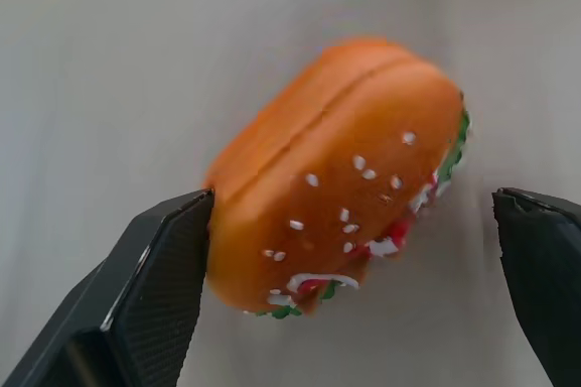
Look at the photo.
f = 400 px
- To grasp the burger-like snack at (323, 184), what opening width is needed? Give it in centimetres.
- Just about 4.6 cm.
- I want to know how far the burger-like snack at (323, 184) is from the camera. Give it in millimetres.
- Around 81 mm.
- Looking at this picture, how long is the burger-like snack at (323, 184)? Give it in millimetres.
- That's around 70 mm.
